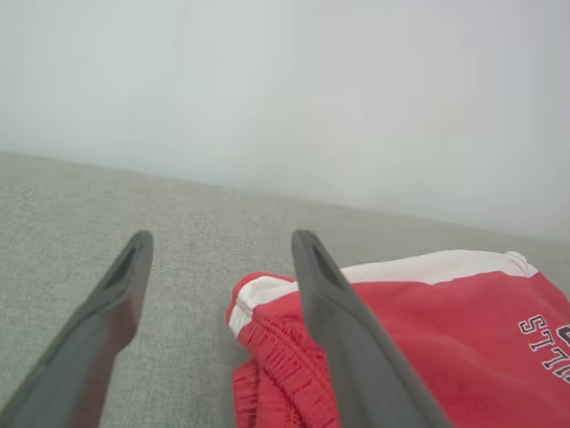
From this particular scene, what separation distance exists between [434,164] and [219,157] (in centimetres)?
33.1

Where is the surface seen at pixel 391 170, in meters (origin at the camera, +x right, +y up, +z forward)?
(0.160, 0.066, 0.581)

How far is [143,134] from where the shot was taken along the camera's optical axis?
478 mm

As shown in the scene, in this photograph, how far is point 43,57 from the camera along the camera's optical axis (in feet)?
1.321

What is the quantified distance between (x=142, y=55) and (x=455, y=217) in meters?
0.556

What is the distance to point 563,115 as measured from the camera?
58.0 cm

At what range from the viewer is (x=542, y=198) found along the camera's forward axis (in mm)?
658

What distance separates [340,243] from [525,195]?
0.476 metres

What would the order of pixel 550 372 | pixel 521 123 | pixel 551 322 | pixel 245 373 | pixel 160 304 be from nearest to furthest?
1. pixel 245 373
2. pixel 160 304
3. pixel 550 372
4. pixel 551 322
5. pixel 521 123

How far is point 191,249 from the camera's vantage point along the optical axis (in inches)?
9.87

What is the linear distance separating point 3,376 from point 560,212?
0.817 metres

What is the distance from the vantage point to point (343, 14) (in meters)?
0.451

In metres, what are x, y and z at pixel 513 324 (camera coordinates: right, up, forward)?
(0.170, -0.084, 0.288)

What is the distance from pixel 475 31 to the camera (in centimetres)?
49.2

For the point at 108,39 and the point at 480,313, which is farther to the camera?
the point at 108,39

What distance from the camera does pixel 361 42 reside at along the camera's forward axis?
47.2 cm

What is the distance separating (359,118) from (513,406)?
1.309ft

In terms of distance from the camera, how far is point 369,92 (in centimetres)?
50.9

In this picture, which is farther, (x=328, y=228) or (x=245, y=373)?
(x=328, y=228)

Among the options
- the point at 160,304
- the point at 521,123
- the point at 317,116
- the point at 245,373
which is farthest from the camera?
the point at 521,123

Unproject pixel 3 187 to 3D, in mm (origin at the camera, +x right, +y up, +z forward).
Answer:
(-226, 23, 247)

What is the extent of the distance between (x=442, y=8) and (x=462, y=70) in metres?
0.087

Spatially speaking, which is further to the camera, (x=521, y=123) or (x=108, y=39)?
(x=521, y=123)
